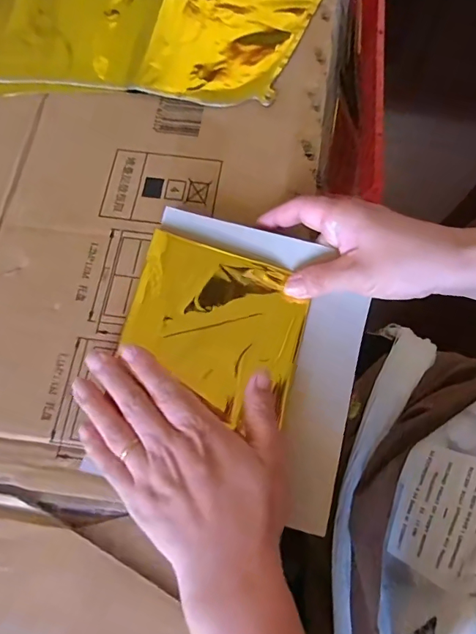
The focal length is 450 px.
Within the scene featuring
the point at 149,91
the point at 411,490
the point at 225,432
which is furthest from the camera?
the point at 149,91

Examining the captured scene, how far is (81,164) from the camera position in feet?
1.230

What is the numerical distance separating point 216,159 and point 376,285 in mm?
175

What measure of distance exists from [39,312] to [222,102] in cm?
23.2

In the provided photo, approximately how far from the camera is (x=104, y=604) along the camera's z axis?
0.282 metres

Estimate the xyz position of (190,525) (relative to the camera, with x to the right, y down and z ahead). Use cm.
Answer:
(-2.5, 11.2, 24.8)

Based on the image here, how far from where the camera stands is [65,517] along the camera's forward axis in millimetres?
298

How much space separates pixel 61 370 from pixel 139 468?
0.100 m

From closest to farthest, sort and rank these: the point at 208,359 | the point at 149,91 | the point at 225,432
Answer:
1. the point at 225,432
2. the point at 208,359
3. the point at 149,91

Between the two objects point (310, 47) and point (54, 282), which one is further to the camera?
point (310, 47)

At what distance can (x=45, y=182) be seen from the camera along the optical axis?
0.374 m

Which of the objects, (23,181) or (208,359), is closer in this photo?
(208,359)

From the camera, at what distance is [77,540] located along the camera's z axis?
293 millimetres

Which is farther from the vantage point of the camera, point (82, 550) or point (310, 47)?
point (310, 47)

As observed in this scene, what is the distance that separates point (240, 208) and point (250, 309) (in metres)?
0.091

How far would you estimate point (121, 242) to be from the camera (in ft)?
1.158

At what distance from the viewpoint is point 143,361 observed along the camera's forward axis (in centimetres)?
29.8

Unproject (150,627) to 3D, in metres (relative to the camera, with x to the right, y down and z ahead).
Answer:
(-0.051, 0.184, 0.275)

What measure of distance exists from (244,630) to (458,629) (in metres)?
0.107

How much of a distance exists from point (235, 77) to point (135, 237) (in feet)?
0.573

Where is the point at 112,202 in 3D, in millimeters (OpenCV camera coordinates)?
(-100, -94, 364)

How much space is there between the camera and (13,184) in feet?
1.235

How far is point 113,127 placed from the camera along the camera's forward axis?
38.5cm
